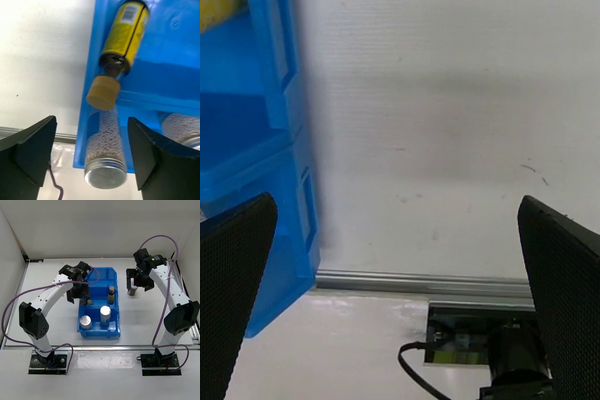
How far does the metal rail at (392, 282) lie from the point of view of this shot?
Options: 925 mm | 450 mm
=> 450 mm
Determine whether the metal rail at (392, 282) is positioned to the right of the gripper in the frame.
Options: Yes | No
=> No
